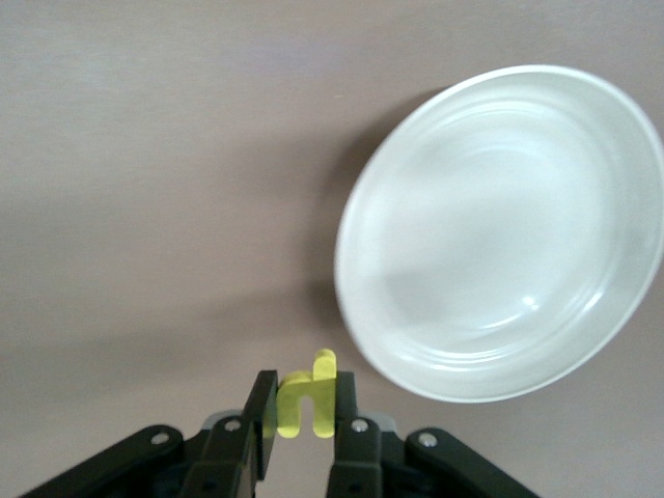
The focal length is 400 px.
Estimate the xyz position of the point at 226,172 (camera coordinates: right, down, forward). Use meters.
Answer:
(-0.058, -0.042, 0.215)

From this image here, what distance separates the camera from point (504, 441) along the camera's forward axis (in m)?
0.31

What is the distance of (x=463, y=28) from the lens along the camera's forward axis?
209mm

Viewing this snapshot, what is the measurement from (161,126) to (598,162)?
24.4 cm

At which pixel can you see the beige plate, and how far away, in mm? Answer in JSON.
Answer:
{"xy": [498, 233], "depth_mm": 244}

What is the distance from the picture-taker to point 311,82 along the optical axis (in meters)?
0.21

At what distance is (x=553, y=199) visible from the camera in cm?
24.1

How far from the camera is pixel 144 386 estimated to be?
9.81 inches

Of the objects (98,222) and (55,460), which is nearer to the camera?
(98,222)

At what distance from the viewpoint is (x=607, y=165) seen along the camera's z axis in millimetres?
231

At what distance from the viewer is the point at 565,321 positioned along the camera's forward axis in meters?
0.27

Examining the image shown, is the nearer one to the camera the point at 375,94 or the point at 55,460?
the point at 375,94

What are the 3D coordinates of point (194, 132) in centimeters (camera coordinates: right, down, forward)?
(-7.2, -6.1, 20.7)

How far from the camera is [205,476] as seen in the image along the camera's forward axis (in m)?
0.09

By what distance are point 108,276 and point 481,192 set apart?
0.22 metres

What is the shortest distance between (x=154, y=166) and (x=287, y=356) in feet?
0.45

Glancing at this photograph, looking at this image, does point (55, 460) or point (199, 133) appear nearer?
point (199, 133)

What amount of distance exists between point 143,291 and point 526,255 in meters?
0.23
